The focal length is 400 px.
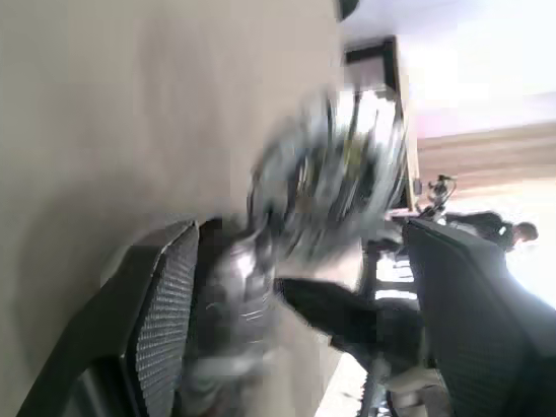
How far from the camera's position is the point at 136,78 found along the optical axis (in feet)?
0.56

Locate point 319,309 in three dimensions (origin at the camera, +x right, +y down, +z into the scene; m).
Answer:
(0.025, 0.063, 0.251)

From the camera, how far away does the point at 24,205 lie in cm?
11.9

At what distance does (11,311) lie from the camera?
0.11 m

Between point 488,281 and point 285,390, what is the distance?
26.6 cm

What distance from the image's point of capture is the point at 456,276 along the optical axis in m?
0.08

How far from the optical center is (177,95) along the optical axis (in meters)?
0.20

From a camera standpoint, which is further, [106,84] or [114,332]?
[106,84]

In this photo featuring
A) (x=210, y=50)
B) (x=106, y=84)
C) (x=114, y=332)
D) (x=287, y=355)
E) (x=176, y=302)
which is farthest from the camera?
(x=287, y=355)

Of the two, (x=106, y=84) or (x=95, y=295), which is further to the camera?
(x=106, y=84)

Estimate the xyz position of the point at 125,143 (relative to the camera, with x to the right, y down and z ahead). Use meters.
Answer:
(-0.062, -0.027, 0.161)

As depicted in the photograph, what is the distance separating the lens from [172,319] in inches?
3.07

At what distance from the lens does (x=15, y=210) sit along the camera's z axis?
0.12 m

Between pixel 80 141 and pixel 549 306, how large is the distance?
0.14 m

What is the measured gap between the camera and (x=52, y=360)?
5.9 cm

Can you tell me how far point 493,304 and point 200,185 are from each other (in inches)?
6.53

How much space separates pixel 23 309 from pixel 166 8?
0.15m

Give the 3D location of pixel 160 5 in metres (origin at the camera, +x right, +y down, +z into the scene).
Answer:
(-0.057, -0.099, 0.189)

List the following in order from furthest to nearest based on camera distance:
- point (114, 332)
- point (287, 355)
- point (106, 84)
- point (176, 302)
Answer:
point (287, 355) > point (106, 84) > point (176, 302) > point (114, 332)

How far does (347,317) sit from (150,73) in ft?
0.59

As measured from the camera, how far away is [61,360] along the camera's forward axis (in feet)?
0.19

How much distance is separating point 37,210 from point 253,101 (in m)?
0.19

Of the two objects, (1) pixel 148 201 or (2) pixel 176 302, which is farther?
(1) pixel 148 201
